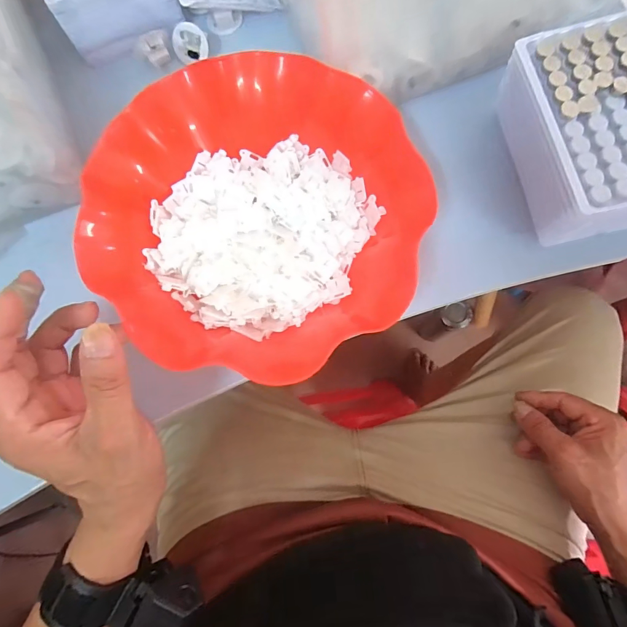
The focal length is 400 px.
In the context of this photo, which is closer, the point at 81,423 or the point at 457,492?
the point at 81,423

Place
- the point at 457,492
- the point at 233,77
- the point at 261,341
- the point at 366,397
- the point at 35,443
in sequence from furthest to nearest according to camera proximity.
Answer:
the point at 366,397 → the point at 457,492 → the point at 233,77 → the point at 261,341 → the point at 35,443

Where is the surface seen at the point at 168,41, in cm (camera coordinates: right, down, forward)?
(-12.8, -24.1, 35.3)

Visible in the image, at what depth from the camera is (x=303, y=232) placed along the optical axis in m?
0.310

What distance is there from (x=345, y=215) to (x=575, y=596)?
1.235 ft

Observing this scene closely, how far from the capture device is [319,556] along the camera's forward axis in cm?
33.8

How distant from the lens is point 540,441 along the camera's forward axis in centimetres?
37.0

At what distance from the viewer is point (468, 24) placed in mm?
308

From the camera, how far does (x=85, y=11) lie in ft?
1.062

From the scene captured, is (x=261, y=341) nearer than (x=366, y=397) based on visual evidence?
Yes

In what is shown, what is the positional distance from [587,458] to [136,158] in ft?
1.427

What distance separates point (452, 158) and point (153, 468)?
320 mm

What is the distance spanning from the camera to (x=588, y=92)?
25.3cm

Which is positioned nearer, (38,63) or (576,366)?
(38,63)

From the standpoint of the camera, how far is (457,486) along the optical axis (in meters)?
0.403

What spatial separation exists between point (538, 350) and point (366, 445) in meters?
0.229

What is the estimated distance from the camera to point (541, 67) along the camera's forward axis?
0.852ft

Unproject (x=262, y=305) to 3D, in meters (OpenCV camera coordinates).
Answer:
(-0.036, -0.005, 0.283)

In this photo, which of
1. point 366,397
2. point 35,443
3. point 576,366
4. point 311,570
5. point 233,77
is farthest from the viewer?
point 366,397

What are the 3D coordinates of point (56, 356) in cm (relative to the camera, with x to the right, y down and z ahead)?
(-16.1, 2.7, 25.2)

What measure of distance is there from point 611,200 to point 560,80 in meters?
0.084

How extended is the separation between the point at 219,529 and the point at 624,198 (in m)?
0.424

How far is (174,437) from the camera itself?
45.5cm
